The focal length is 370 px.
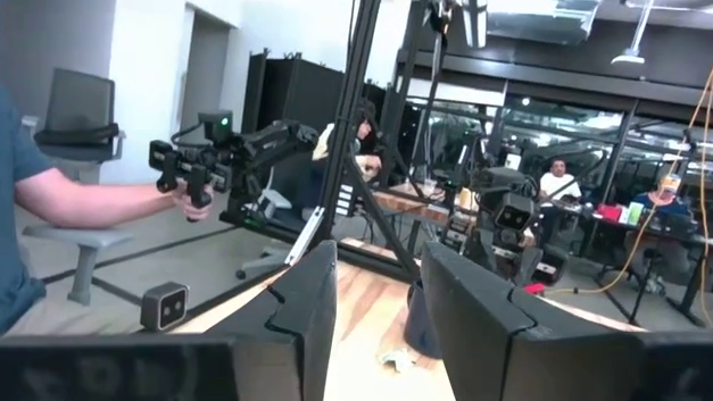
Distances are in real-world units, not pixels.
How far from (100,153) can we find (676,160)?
503.5 centimetres

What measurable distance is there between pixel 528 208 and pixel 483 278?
20.87 inches

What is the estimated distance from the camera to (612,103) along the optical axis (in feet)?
10.389

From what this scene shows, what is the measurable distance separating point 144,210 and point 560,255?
821 mm

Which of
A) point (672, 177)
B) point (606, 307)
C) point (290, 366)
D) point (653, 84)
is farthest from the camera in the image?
point (672, 177)

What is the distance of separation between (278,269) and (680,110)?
3746mm

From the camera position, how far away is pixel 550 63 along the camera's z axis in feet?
10.221

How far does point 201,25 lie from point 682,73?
4.352m

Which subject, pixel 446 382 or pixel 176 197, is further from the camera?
pixel 176 197

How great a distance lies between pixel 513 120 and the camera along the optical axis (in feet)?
11.169

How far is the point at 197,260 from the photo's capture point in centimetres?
261.5

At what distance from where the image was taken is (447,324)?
8.6 centimetres

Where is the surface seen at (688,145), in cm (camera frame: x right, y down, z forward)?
(288.1, -47.3, 323.2)

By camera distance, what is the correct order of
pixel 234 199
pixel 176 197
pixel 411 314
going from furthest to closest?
pixel 234 199 > pixel 176 197 > pixel 411 314

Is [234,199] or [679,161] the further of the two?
[679,161]

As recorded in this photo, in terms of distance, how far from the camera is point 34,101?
10.812 ft

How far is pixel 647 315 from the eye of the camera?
2.789 meters

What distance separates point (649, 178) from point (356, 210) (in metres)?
2.962

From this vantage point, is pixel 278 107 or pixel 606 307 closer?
pixel 278 107

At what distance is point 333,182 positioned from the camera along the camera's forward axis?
0.820m

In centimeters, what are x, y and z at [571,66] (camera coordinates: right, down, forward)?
(178.7, -111.6, 308.5)

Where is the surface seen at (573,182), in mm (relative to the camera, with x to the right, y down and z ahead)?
(1983, -166, 3402)

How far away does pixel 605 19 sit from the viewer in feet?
9.743
